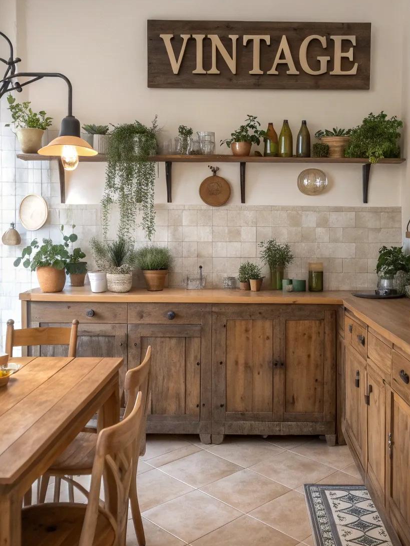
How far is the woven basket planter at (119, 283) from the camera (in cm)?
422.3
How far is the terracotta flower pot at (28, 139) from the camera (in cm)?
434.0
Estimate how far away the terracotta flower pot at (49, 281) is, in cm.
419.5
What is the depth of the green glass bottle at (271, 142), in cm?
445.7
